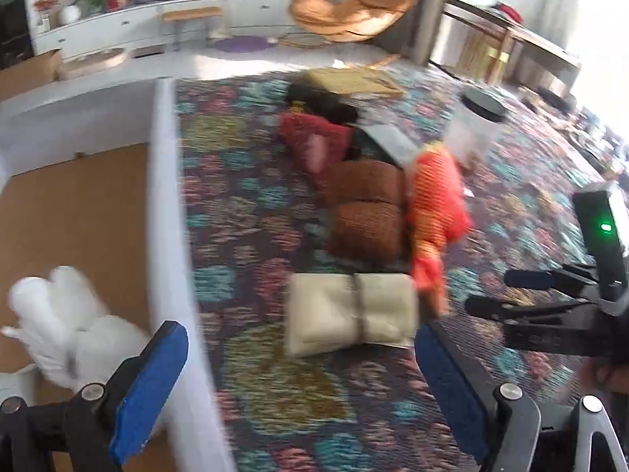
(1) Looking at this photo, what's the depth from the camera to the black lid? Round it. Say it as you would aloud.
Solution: fifteen inches
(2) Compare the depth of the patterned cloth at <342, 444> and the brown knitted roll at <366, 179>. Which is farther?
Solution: the brown knitted roll
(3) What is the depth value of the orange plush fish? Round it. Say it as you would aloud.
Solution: twelve inches
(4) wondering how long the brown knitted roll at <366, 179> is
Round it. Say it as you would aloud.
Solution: three inches
